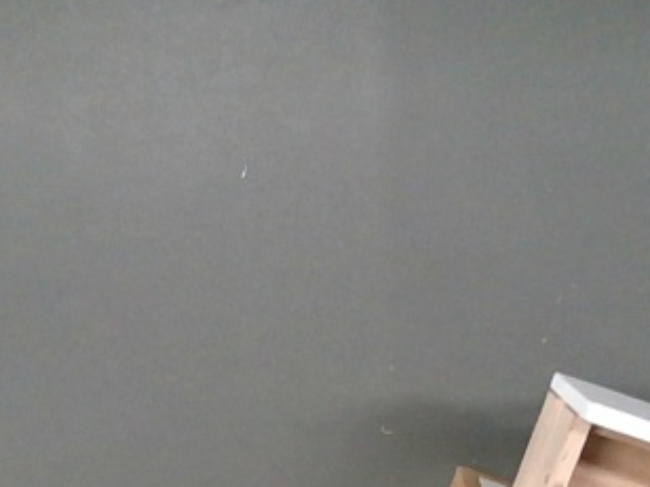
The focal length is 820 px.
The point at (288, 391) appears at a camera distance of 57 cm.
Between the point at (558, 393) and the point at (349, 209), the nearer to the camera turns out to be the point at (558, 393).
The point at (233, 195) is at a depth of 57 cm.
